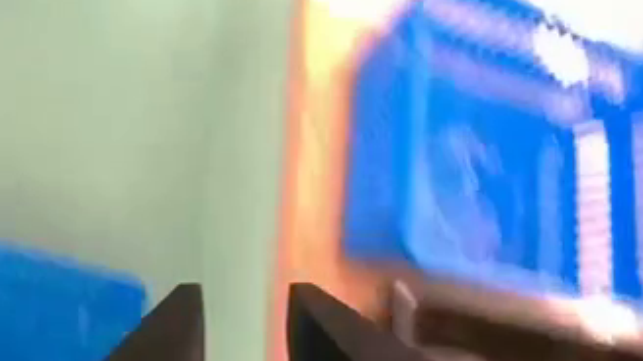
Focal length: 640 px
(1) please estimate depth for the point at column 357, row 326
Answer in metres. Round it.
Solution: That's 0.09 m.
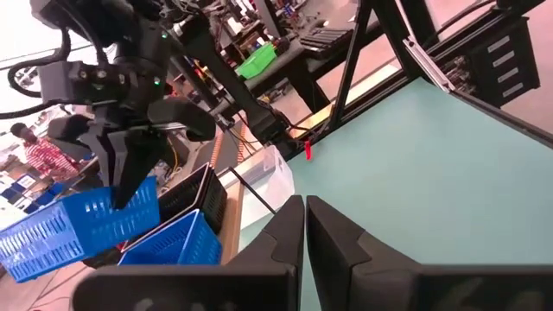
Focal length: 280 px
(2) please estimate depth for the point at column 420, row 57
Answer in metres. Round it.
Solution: That's 0.59 m.
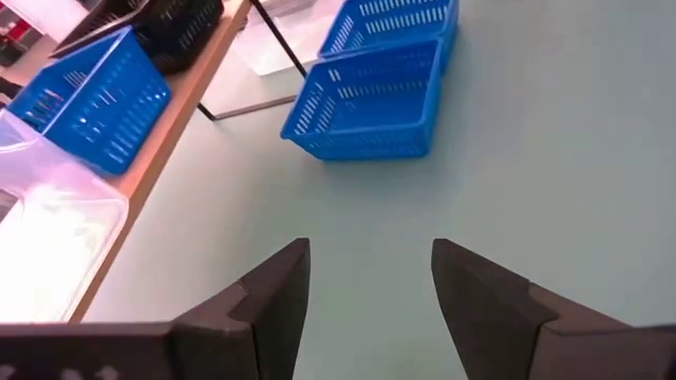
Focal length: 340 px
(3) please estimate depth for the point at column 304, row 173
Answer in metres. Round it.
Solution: That's 0.39 m.
